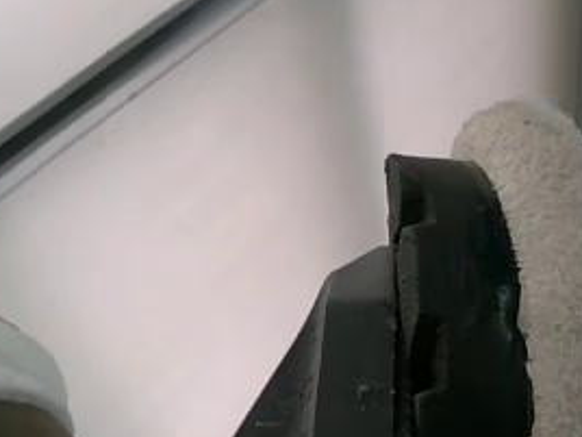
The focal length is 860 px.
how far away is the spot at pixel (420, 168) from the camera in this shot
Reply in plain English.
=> The camera is 8.5 cm from the spot at pixel (420, 168).
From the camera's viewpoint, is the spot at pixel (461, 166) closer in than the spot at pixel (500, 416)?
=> nope
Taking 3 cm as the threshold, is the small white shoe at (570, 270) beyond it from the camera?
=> yep
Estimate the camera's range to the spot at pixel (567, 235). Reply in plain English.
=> 7.1 cm from the camera.
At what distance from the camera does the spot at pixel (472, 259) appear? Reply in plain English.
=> Looks like 7.3 cm.
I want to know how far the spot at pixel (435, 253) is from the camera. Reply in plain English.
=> It's 7.4 cm away.
